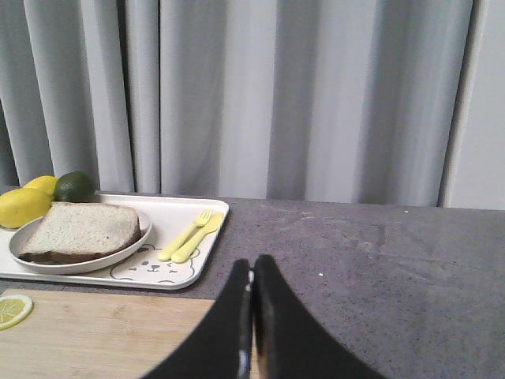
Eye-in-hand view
Hey, how wide's the bread (inches)? Reply in plain English. -> Maybe 5.6 inches.
